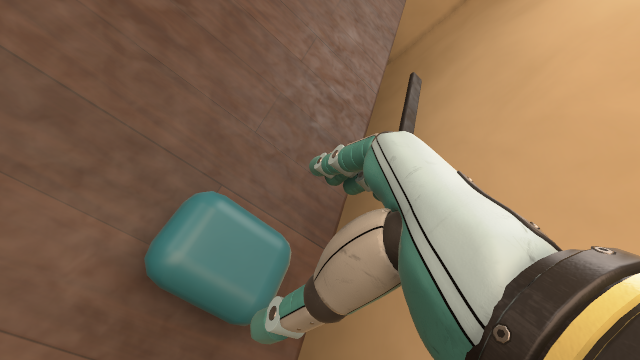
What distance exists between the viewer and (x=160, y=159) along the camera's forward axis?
0.418 m

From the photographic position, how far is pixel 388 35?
1025mm

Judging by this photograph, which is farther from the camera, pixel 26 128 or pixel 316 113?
pixel 316 113

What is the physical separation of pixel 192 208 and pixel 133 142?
148 millimetres

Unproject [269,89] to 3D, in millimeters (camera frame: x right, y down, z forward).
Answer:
(-107, -192, 592)

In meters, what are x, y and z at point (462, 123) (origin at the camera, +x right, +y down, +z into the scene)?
(0.592, -0.235, 1.158)

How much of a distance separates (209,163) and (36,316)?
0.266 m

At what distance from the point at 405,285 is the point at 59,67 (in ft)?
1.690

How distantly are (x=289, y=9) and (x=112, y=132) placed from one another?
544mm

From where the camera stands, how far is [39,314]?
296 millimetres

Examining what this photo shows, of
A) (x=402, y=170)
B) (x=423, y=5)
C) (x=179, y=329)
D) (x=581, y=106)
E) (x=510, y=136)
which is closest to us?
(x=402, y=170)

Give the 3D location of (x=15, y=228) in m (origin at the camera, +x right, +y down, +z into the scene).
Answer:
(-0.334, 0.053, 0.306)

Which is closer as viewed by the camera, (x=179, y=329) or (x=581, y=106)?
(x=179, y=329)

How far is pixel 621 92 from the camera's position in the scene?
0.731 metres

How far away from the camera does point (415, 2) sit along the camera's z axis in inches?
76.37

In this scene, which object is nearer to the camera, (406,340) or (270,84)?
(270,84)

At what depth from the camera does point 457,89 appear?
1.330 meters

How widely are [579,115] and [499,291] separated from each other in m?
1.018

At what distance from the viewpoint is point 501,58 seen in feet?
3.952

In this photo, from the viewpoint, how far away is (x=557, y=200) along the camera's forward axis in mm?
701

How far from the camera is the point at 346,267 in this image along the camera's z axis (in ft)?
0.332

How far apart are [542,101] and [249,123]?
95.1cm

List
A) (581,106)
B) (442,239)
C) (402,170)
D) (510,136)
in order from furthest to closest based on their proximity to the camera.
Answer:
(510,136), (581,106), (402,170), (442,239)
